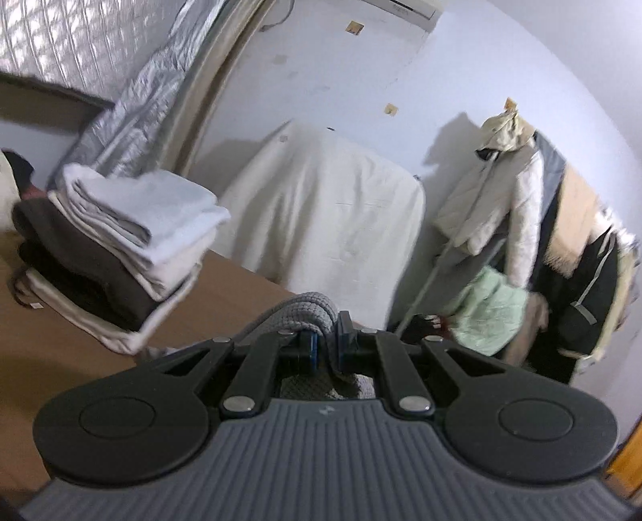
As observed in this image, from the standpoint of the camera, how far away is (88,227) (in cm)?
30.6

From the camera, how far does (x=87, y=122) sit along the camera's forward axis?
725 mm

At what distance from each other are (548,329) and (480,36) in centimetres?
174.2

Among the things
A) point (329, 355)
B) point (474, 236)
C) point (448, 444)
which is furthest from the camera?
point (474, 236)

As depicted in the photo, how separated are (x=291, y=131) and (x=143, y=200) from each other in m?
0.863

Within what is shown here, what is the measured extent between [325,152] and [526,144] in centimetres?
90.7

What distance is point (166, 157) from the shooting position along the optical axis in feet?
3.692

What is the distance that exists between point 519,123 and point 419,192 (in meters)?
0.652

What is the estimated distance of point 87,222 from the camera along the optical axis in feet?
1.001

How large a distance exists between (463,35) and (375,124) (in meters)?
0.844

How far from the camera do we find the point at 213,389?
0.070 m

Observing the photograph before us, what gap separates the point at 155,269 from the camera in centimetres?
35.4

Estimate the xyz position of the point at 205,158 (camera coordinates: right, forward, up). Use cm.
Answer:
(-64.8, 142.9, 49.3)

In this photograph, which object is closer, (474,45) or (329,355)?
(329,355)

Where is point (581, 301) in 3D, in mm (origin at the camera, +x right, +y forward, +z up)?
(1370, 1157, -271)

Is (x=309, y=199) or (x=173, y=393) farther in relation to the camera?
(x=309, y=199)

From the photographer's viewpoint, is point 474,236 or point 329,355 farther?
point 474,236

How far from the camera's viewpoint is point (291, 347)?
9.9cm

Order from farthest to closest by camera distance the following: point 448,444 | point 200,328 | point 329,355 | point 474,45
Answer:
point 474,45 > point 200,328 > point 329,355 > point 448,444

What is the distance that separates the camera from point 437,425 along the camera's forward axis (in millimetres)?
54

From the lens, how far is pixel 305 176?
1071mm

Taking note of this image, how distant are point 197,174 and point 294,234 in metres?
0.767

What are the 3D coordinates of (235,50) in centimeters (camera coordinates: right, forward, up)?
(-45.7, 117.6, 99.6)
